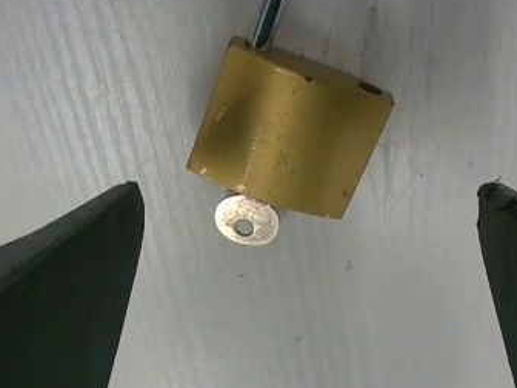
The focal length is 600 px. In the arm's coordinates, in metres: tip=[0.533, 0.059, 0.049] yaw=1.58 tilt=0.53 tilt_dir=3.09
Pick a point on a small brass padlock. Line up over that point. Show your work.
Small brass padlock: at (291, 125)
Spot straight below the gripper: (307, 163)
Offset right in the image ≈ -0.005 m
Offset up in the image ≈ 0.011 m
Image right, in the arm's axes = (cos(yaw), sin(yaw)) = (cos(1.58), sin(1.58)) = (-0.009, 1.000)
Image up, in the arm's axes = (-sin(yaw), cos(yaw)) = (-1.000, -0.009)
Move = offset right * image right + offset up * image up = -0.005 * (-0.009, 1.000) + 0.011 * (-1.000, -0.009) = (-0.011, -0.005) m
Target = tip + move = (0.533, 0.059) + (-0.011, -0.005) = (0.522, 0.054) m
Distance to move = sqrt((-0.011)^2 + (-0.005)^2) = 0.012 m
Lined up before the move (within 0.02 m)? 0.012 < 0.02, so yes
